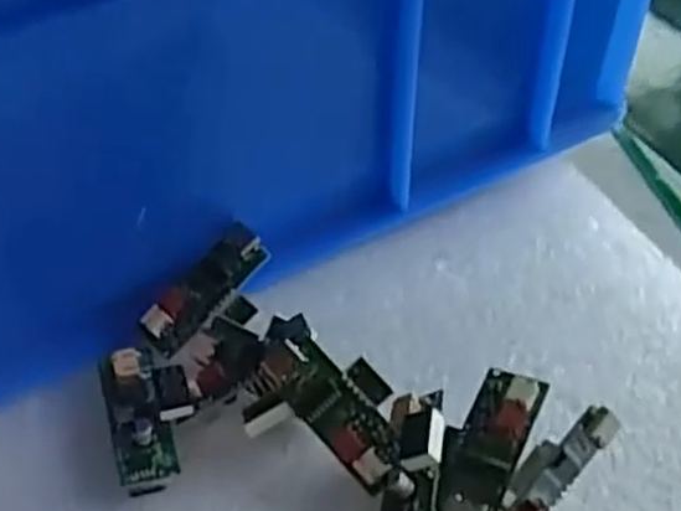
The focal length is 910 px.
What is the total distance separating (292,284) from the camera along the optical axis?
0.832 ft

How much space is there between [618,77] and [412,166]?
7.6 cm

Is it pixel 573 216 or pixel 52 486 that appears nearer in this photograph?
pixel 52 486

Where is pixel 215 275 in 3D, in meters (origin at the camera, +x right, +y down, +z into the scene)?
(-0.033, 0.005, 0.236)

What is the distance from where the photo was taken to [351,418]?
0.207 metres

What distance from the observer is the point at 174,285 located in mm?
235

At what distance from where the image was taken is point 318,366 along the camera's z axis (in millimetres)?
211

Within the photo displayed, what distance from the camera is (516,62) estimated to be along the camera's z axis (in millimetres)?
267

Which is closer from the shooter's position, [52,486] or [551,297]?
[52,486]

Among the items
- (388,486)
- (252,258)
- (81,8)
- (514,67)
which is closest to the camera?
(81,8)

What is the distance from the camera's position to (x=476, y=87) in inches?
10.50

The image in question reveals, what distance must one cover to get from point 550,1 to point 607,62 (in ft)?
0.136

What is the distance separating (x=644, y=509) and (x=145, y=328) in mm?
125

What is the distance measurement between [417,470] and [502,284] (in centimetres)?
7.6

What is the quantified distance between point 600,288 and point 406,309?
52 mm

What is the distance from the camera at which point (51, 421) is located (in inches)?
8.73

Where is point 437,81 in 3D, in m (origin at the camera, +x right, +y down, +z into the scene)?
(0.026, -0.048, 0.257)

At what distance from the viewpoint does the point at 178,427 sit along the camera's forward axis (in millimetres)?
216

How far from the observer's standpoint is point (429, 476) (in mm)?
201

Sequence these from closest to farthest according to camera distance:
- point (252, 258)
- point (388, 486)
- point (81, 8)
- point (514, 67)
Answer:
point (81, 8)
point (388, 486)
point (252, 258)
point (514, 67)

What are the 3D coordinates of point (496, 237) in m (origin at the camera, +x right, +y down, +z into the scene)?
(0.044, -0.005, 0.270)

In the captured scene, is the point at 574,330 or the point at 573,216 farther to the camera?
the point at 573,216

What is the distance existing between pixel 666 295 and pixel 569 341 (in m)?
0.030
